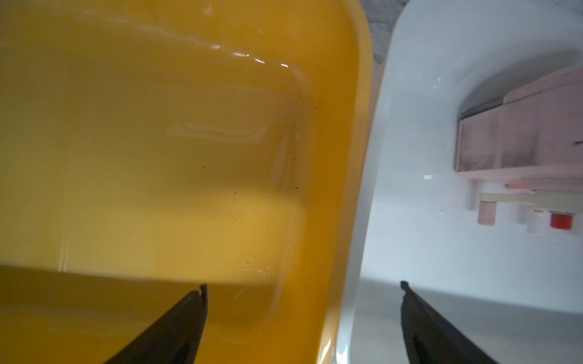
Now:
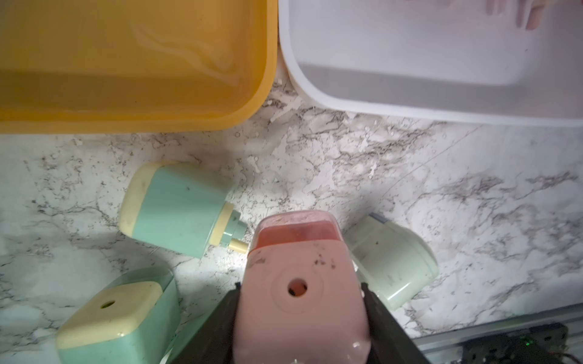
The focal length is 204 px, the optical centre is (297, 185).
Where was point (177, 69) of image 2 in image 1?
[192, 276]
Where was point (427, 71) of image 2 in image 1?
[492, 297]
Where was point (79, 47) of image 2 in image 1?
[80, 244]
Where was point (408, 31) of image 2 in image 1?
[473, 253]
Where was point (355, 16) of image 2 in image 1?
[414, 233]
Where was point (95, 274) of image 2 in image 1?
out of view
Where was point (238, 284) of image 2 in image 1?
moved
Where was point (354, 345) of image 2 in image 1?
moved
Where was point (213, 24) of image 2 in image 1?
[246, 228]
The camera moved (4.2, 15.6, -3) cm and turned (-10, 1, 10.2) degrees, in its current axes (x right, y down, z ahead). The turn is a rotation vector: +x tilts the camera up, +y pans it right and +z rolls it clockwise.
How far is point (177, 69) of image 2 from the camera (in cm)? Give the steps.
In image 1: (192, 276)
Lens distortion: small, but non-square pixels can throw off triangulation
Estimated depth ~ 19.6 cm
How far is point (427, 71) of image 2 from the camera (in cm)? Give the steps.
In image 1: (492, 297)
Lens distortion: small, but non-square pixels can throw off triangulation
Estimated depth ~ 23.7 cm
